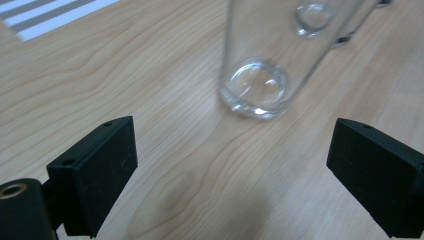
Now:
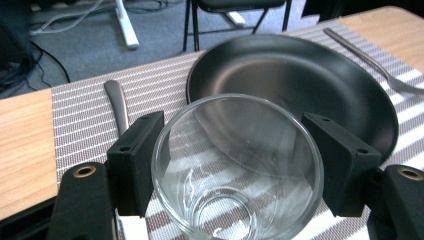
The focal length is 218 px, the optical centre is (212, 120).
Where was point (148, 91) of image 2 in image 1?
out of view
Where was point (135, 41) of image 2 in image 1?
out of view
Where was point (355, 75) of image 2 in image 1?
out of view
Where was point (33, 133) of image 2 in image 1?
out of view
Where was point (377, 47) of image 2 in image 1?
out of view
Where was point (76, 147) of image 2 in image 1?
out of view
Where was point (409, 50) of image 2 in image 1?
out of view
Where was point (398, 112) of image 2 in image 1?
out of view
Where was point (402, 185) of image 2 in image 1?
on the gripper
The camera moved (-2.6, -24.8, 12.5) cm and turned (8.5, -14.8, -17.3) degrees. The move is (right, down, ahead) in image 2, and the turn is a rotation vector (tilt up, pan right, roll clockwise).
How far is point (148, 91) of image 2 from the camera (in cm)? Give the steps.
Match in image 1: out of view, so can't triangulate
Estimated depth ≈ 25.5 cm
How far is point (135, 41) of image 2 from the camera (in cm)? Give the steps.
Match in image 1: out of view, so can't triangulate
Estimated depth ≈ 133.2 cm
